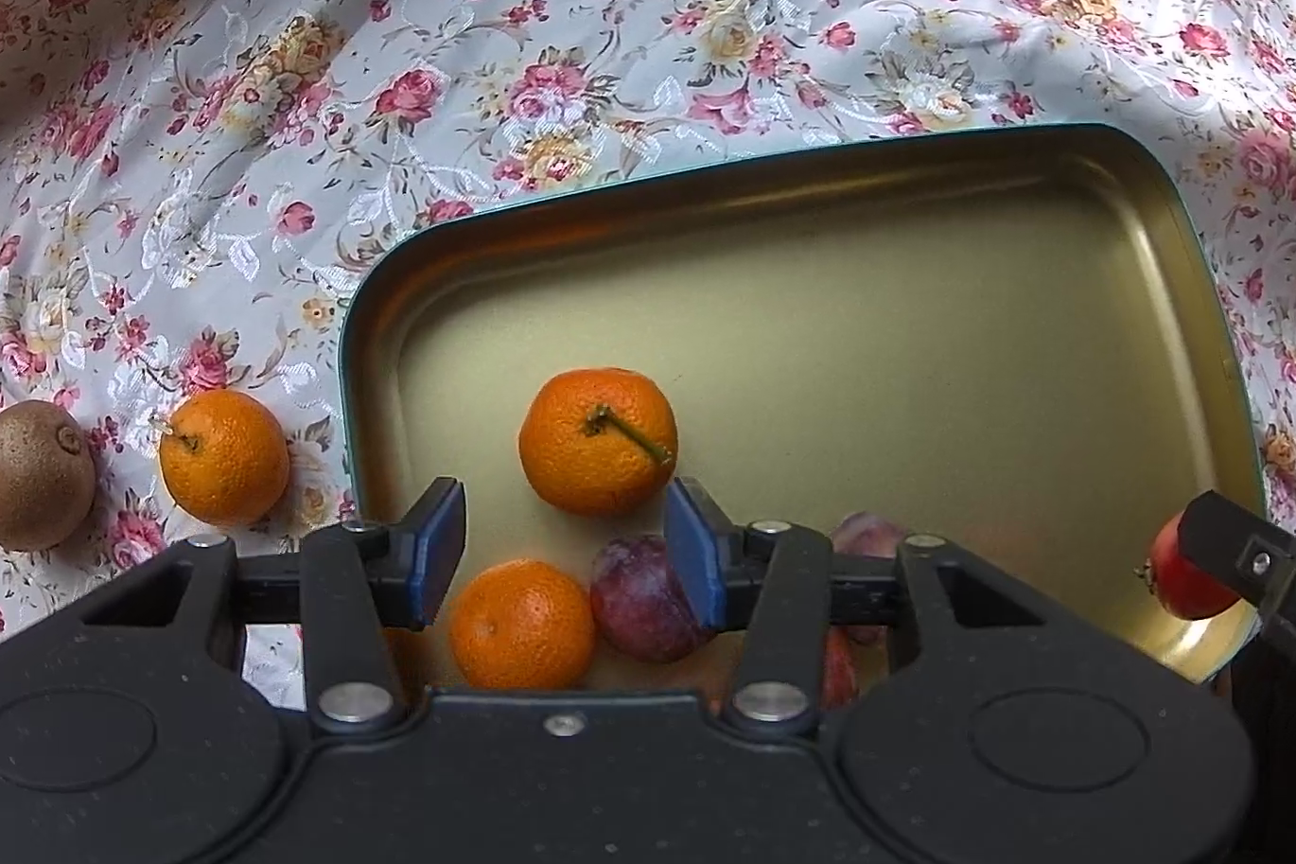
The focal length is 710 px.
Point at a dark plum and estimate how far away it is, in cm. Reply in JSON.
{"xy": [645, 597], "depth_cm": 17.4}
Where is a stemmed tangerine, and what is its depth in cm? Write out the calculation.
Location: (599, 440)
Edges: (518, 442), (677, 442)
Size in the image = 677 - 518 = 159 px
Actual size ≈ 4.3 cm
Depth = focal length · actual size / size in the image = 710 · 4.3 / 159 = 19.2 cm
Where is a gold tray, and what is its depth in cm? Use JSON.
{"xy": [890, 328], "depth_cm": 21.7}
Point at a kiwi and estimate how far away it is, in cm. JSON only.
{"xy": [30, 476], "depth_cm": 18.1}
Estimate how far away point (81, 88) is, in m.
0.264
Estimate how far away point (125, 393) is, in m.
0.225
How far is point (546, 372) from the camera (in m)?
0.219
